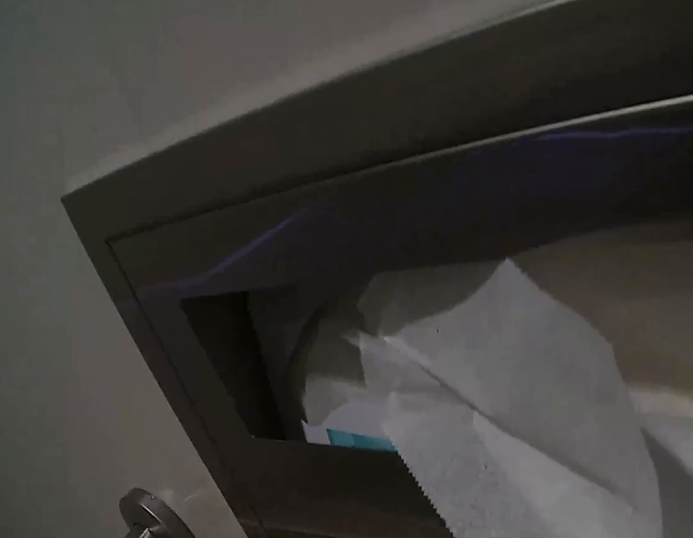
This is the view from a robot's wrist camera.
Does pixel column 358, row 180 lie farther from the camera than pixel column 145, row 527?
[1] Yes
[2] No

2

What distance is pixel column 461, row 413 from the camera at?
[1] 37.1 cm
[2] 11.6 cm
[3] 20.8 cm

3

From pixel column 145, row 527, how far is pixel column 204, row 448?
[1] 30.8 cm
[2] 15.8 cm

2

Compare pixel column 204, row 448 with pixel column 376, row 41: which one is closer to the camera?
[1] pixel column 204, row 448
[2] pixel column 376, row 41

2

